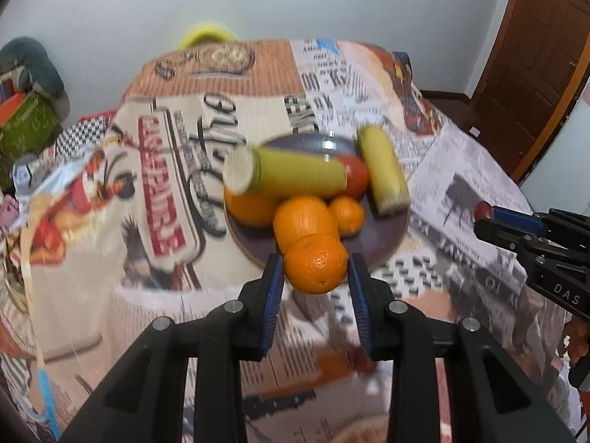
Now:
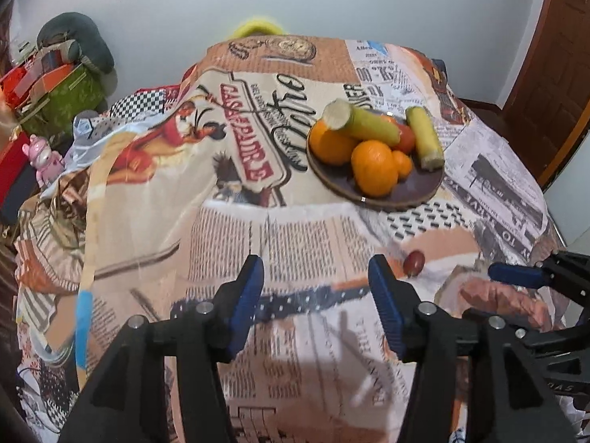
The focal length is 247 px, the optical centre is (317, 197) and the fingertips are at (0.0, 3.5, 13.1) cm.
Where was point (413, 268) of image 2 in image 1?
[365, 362]
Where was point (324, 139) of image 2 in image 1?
[234, 202]
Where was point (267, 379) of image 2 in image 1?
out of view
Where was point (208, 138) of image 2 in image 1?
[117, 199]
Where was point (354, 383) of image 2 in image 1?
out of view
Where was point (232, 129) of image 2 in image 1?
[142, 183]
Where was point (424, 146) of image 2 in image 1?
[381, 185]
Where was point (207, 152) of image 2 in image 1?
[115, 219]
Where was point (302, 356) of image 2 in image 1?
out of view
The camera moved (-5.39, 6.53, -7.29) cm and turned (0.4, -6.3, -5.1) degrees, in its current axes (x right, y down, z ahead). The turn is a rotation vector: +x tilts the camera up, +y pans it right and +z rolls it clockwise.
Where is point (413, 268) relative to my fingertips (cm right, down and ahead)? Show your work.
In image 1: (365, 362)
Lens distortion: too large to triangulate
Estimated depth: about 22.1 cm
Right of the camera: about 9.4 cm
Down from the camera: about 7.0 cm
From the fingertips = (right, down, depth) - fingertips = (9.4, 7.0, 22.1) - (0.0, 3.5, 13.1) = (9.4, 3.5, 9.0) cm
If I closed now, would that point be between the fingertips? no
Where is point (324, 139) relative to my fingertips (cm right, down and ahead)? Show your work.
In image 1: (234, 202)
Lens distortion: small
Without the rotation = (234, 202) rotated by (-0.4, 6.3, 5.1) degrees = (263, 198)
Parallax in x = 263 - 324 = -61 px
Pixels from centre = 263 - 317 = -54 px
Depth = (focal length * move right - pixels from centre * move ahead) / parallax = (247 * (-5.39) - (-54) * (-7.29)) / (-61) = (-1331.33 - 393.66) / (-61) = -1724.99 / (-61) = 28.3 cm
Right of the camera = (x - centre x) * depth / focal length = (324 - 317) * 28.3 / 247 = 0.8 cm
Down from the camera = (y - centre y) * depth / focal length = (139 - 197) * 28.3 / 247 = -6.6 cm
From the fingertips = (right, down, depth) - fingertips = (0.8, -6.6, 28.3) - (0.0, 3.5, 13.1) = (0.8, -10.1, 15.2) cm
If I closed now, would that point be between the fingertips? no
